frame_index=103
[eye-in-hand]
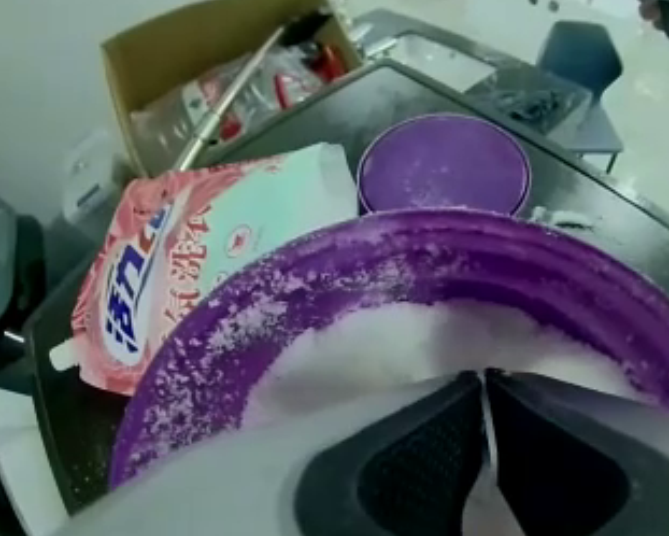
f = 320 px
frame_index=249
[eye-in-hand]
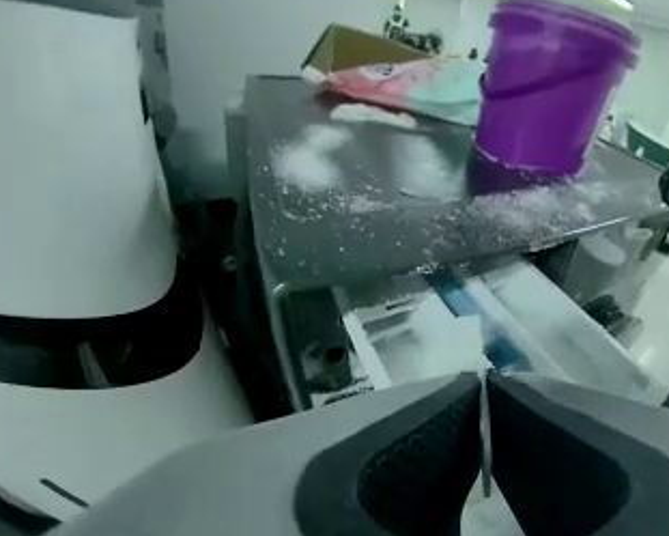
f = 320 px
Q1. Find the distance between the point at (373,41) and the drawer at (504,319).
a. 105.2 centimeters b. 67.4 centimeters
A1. a. 105.2 centimeters

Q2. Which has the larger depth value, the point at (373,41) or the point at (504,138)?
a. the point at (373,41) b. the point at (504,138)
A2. a. the point at (373,41)

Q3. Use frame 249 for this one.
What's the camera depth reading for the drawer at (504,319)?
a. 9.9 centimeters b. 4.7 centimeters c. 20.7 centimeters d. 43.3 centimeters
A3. c. 20.7 centimeters

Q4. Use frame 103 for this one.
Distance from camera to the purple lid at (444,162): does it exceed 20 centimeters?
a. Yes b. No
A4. a. Yes

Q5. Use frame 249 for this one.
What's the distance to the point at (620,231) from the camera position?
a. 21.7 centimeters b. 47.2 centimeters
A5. a. 21.7 centimeters

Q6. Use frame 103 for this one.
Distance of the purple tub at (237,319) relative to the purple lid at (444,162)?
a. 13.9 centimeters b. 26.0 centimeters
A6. b. 26.0 centimeters

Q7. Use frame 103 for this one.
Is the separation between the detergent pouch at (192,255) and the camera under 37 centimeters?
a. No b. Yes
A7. b. Yes

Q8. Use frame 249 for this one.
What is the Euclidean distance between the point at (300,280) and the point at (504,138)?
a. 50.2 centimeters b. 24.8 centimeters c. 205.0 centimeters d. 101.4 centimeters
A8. b. 24.8 centimeters

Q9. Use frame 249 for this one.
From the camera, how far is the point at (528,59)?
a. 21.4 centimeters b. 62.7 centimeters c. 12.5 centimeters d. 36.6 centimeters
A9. a. 21.4 centimeters

